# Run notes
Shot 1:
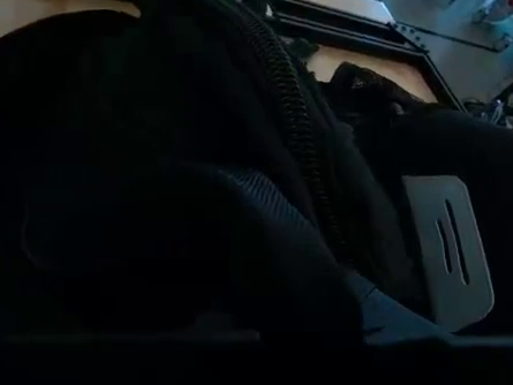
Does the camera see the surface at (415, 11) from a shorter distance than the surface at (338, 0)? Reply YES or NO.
NO.
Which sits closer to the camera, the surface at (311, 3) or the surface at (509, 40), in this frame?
The surface at (311, 3).
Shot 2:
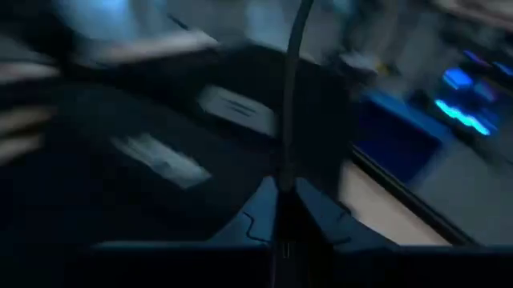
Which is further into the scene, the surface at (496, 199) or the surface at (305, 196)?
The surface at (496, 199).
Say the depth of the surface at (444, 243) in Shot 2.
Roughly 0.392 m.
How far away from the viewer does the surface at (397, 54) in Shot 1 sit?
Roughly 0.574 m.
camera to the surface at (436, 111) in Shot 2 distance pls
Roughly 2.273 m.
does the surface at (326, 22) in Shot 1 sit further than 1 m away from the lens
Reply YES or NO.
NO.
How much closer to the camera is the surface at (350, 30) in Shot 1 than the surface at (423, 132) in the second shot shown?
0.614 m.
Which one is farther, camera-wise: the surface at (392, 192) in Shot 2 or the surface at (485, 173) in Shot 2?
The surface at (485, 173) in Shot 2.
